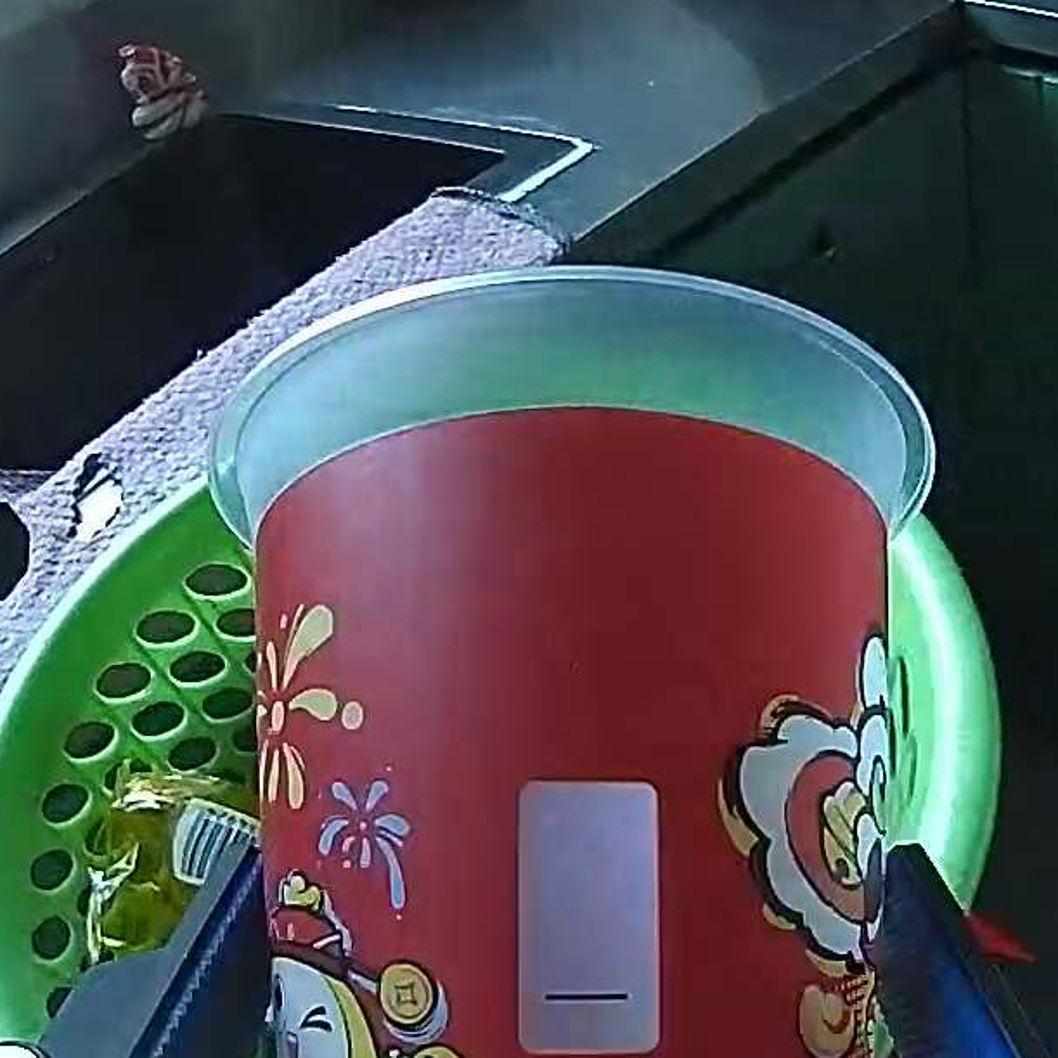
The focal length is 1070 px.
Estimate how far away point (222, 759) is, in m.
0.361
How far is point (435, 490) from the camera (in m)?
0.095
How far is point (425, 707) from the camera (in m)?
0.092
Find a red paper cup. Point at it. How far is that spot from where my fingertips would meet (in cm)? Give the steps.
Where the fingertips would meet: pixel (574, 885), depth ≈ 12.9 cm
Red paper cup: pixel (572, 887), depth ≈ 8.7 cm
Forward = object depth - fingertip depth = 8.7 - 12.9 = -4.2 cm
Right of the fingertips ≈ -0.1 cm
Down from the fingertips ≈ -1.2 cm
Straight-line distance = sqrt(forward^2 + right^2 + down^2) = sqrt((-4.2)^2 + (-0.1)^2 + (-1.2)^2) = 4.4 cm
